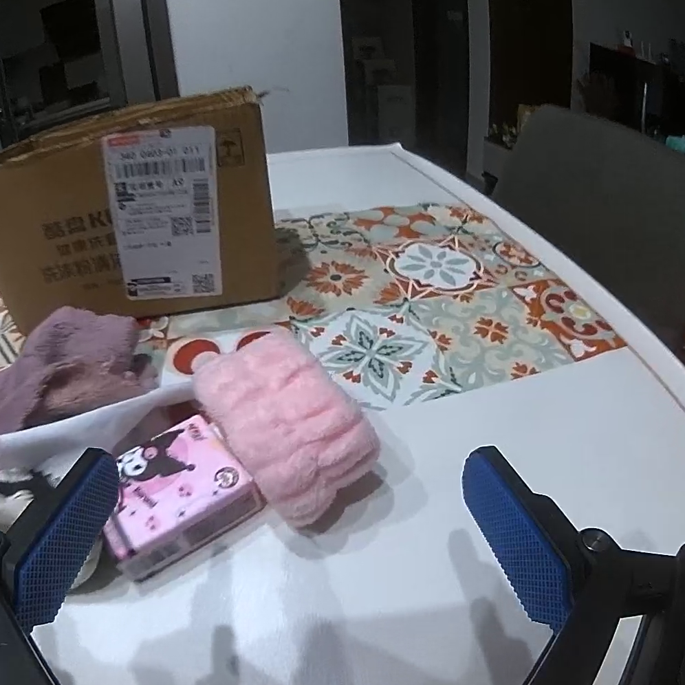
From the lens, the pink fluffy cloth at (x=296, y=431) is about 16 centimeters away.
Straight-line distance, the cardboard box at (x=48, y=230) to the patterned tile runner at (x=415, y=304): 27 centimeters.
A gripper closing on the pink fluffy cloth at (x=296, y=431) needs an opening of about 5 centimeters.
In this image, the depth of the cardboard box at (x=48, y=230) is roughly 26 centimeters.
Of the two, the patterned tile runner at (x=415, y=304) and the purple towel at (x=75, y=363), the one nearest the camera is the purple towel.
